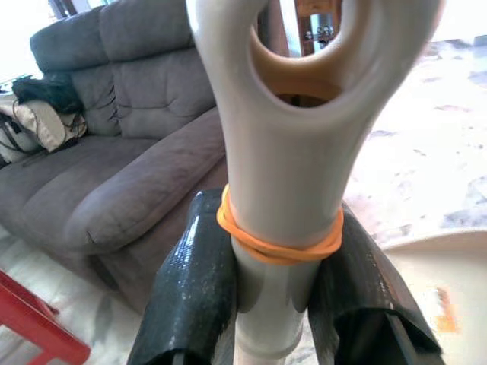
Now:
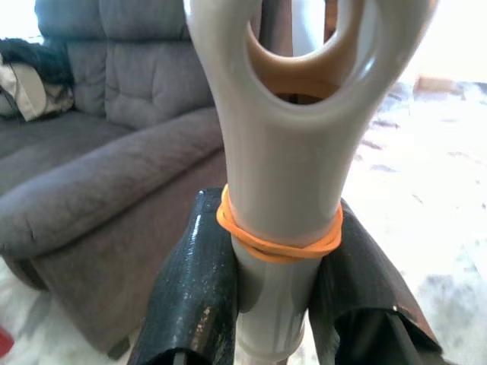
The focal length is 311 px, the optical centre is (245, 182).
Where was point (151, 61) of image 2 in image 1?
[161, 72]
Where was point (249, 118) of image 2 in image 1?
moved
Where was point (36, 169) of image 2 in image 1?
[82, 187]
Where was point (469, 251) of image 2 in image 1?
[477, 187]
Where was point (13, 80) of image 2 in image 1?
[32, 116]
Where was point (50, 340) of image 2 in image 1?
[123, 339]
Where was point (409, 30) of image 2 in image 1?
on the gripper
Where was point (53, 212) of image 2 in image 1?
[128, 209]
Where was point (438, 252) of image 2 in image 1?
[450, 194]
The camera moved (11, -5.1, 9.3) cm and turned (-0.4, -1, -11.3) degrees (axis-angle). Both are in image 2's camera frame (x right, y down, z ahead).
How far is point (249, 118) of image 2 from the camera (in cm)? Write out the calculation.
Same point in image 1: it moved, so can't triangulate
Depth by eye ≈ 7.0 cm
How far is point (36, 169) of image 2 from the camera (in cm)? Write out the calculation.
Same point in image 1: (82, 187)
Lens distortion: small
Without the rotation = (82, 187) rotated by (0.4, 1, 11.3) degrees = (91, 154)
Disparity in x = 91 - 36 = 55 px
Pixels from centre = 91 - 245 = -154 px
Depth = (focal length * move right - pixels from centre * move ahead) / disparity = (311 * 11 - (-154) * 9.3) / 55 = (3421 - (-1432.2)) / 55 = 4853.2 / 55 = 88.2 cm
